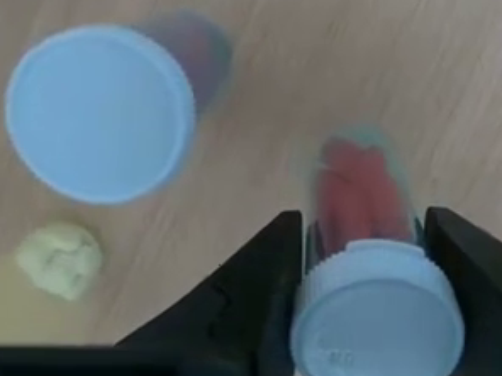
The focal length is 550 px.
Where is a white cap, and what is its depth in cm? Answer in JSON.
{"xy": [379, 322], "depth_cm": 8.2}
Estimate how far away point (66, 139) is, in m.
0.079
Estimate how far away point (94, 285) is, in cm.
15.6
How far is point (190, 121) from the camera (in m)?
0.080
